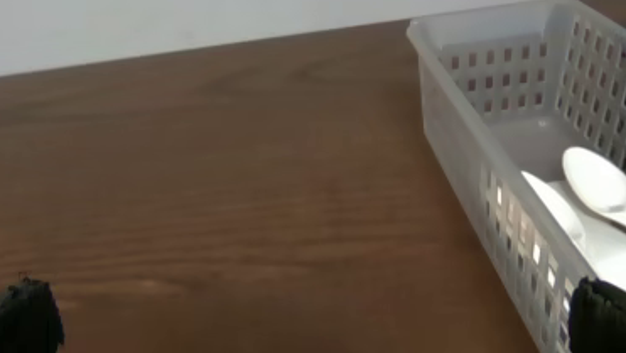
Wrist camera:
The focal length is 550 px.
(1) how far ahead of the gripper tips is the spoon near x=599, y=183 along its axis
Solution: In the gripper's forward direction, the gap from the tips to the spoon near x=599, y=183 measures 21.4 centimetres.
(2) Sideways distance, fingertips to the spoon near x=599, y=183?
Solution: The lateral shift required before the jaws line up with the spoon near x=599, y=183 is 18.1 centimetres right.
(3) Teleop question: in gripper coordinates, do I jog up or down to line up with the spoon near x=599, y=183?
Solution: In the gripper frame, pointing straight at the spoon near x=599, y=183 requires the gripper to move down.
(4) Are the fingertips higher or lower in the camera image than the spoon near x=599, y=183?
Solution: In the camera image, the fingertips appear lower than the spoon near x=599, y=183.
